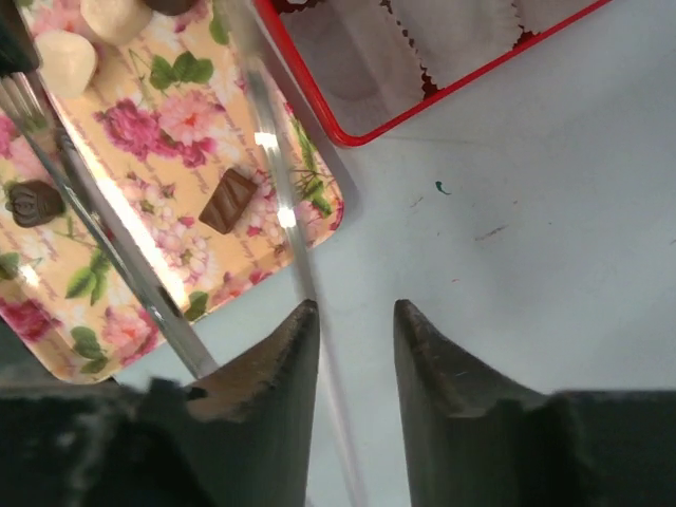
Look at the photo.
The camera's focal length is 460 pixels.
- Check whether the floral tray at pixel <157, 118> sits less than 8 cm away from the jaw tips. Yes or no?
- No
